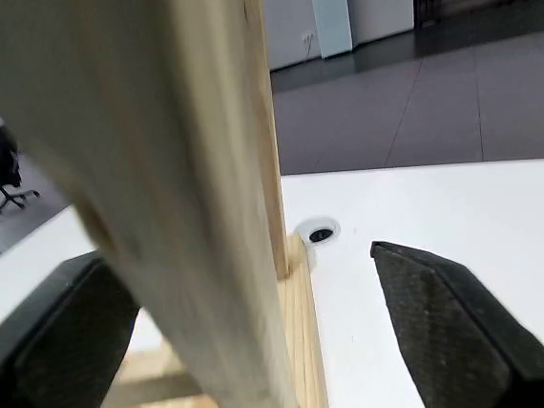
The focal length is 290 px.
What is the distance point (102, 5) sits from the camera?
0.029m

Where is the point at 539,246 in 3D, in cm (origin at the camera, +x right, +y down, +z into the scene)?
(22.0, 3.6, 23.9)

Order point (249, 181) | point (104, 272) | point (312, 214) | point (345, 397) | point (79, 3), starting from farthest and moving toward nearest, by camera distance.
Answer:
point (312, 214) → point (345, 397) → point (104, 272) → point (249, 181) → point (79, 3)

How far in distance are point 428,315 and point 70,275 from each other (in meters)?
0.084

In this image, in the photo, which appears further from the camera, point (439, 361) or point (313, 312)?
point (313, 312)

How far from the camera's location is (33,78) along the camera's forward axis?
3.2cm

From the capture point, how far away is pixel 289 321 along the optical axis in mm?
204

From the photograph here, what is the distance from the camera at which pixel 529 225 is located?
0.260m

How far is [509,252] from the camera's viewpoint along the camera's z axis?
24.4 cm

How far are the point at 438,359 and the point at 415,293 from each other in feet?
0.050

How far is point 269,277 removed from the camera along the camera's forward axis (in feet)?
0.208

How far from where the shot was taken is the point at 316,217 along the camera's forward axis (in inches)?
14.57

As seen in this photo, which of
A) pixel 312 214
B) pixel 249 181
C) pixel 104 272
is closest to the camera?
pixel 249 181

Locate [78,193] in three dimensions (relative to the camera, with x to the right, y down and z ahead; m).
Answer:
(-0.025, -0.001, 0.037)

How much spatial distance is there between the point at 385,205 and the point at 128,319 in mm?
325

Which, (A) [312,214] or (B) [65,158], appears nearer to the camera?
(B) [65,158]

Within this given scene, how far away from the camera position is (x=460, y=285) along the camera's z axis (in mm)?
63

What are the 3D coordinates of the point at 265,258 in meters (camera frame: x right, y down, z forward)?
(-0.001, 0.012, 0.061)

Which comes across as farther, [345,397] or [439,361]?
[345,397]

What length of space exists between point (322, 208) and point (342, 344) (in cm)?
19.6

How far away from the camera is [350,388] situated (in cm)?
18.8

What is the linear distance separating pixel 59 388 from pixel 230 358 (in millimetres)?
35

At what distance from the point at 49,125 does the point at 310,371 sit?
190 mm
